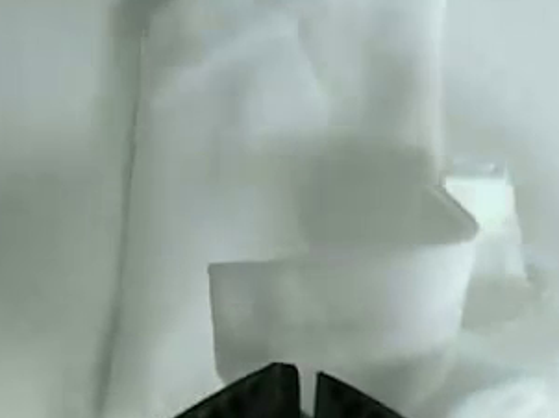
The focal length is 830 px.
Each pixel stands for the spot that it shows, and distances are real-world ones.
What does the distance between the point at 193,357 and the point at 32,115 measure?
0.064m

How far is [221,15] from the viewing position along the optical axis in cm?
18.8

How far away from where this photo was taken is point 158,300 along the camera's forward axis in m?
0.188

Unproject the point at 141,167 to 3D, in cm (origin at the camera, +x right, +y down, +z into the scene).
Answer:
(-3.1, -0.9, 19.1)

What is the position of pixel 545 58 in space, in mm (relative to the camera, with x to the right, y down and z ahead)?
(64, -37, 202)

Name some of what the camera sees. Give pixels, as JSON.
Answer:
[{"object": "crumpled white cotton shirt", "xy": [345, 258]}]

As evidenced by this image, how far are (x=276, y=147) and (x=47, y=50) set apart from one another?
5.4cm

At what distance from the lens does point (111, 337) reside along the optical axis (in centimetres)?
19.6

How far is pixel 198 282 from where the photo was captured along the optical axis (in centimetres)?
18.7

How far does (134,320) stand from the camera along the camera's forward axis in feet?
0.626

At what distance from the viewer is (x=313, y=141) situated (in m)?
0.191

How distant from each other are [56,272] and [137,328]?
0.023 metres

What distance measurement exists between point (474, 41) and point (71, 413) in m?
0.130

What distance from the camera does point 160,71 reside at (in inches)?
7.45

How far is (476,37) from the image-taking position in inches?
7.87
